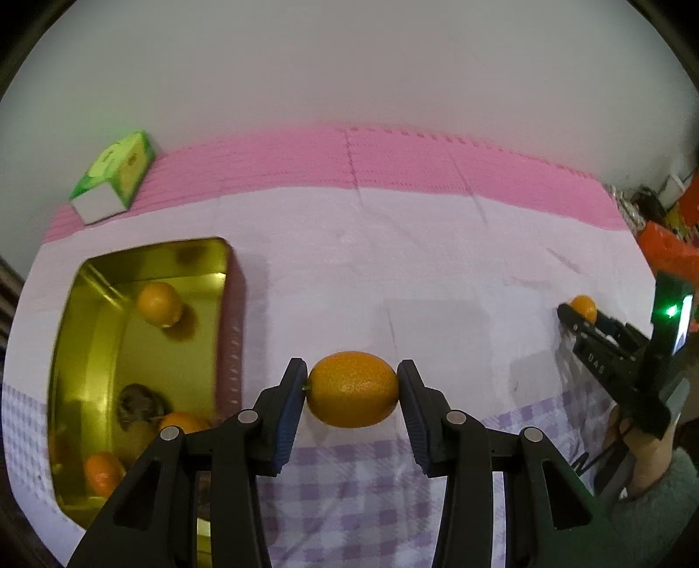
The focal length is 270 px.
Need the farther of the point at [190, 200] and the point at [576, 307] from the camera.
the point at [190, 200]
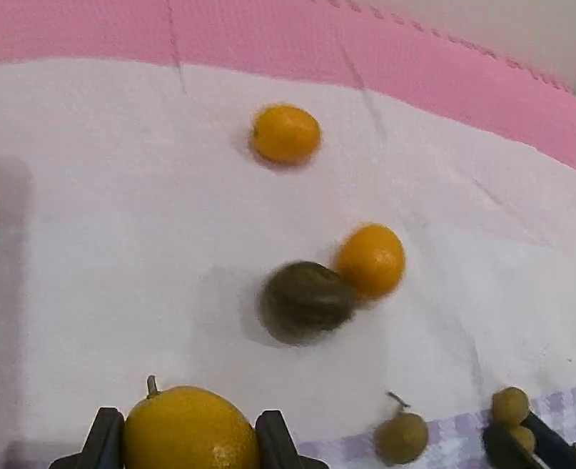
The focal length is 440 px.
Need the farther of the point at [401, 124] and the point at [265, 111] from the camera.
the point at [401, 124]
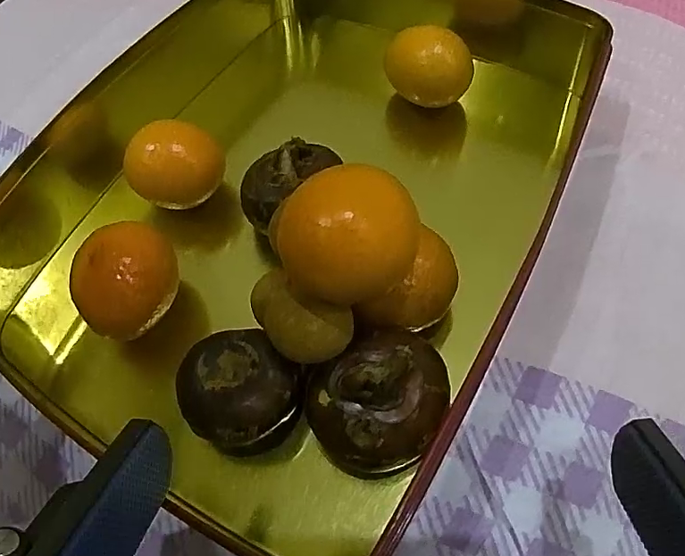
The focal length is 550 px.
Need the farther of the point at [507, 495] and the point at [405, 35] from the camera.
the point at [405, 35]
